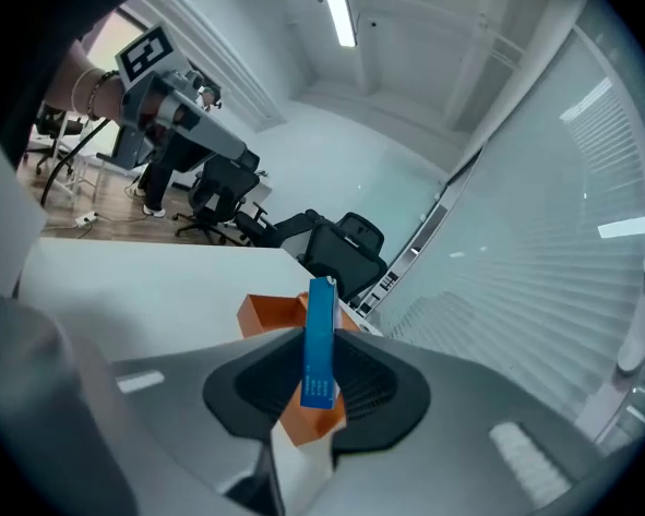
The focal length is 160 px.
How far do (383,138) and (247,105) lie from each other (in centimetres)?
232.6

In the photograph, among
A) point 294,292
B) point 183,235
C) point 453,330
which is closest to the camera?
point 453,330

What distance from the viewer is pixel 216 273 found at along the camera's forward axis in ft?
1.16

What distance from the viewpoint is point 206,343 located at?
20.8 cm

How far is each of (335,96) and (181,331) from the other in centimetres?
350.7

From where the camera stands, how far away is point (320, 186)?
212.6 centimetres

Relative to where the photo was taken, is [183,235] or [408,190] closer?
[183,235]

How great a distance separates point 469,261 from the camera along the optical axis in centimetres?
44.5

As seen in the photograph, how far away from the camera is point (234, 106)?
1.90 meters

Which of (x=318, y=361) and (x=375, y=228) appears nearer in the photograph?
(x=318, y=361)

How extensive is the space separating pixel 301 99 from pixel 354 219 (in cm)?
309.3

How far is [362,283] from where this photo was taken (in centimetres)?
97.3

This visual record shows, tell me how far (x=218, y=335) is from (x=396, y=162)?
93.23 inches

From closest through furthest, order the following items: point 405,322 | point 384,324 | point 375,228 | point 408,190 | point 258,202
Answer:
1. point 405,322
2. point 384,324
3. point 375,228
4. point 408,190
5. point 258,202

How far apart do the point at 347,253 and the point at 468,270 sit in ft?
2.07

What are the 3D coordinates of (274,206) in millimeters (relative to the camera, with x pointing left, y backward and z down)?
(731, -2366, -778)

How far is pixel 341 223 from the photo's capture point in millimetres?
1017

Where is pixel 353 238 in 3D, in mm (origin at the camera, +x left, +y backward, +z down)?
(-170, -895, -108)

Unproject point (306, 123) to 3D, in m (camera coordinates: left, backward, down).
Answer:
(0.262, -2.187, -2.177)

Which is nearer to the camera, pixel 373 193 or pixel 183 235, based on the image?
pixel 183 235

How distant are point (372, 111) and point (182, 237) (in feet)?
10.10

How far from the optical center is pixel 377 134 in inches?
73.76

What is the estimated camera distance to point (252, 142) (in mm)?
2512
